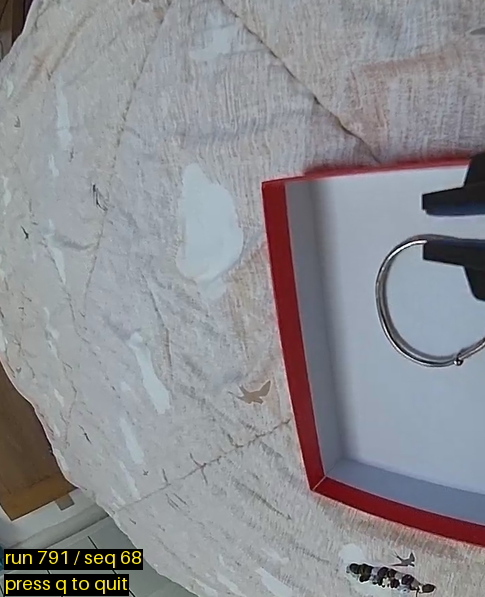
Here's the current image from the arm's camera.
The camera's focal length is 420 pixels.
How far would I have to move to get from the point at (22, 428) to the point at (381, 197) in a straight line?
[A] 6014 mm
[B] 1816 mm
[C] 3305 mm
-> B
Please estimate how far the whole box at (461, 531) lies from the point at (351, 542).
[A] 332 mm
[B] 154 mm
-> B
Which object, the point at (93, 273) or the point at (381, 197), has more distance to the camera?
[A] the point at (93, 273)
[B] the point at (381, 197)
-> A
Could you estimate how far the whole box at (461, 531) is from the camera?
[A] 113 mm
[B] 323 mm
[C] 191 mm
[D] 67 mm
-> C
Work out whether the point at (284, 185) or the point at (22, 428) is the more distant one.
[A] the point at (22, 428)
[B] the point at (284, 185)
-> A
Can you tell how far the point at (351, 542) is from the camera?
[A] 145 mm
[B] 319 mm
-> B
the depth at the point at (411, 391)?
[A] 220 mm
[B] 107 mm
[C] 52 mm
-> A
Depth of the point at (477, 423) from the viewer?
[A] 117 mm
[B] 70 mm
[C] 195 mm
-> C
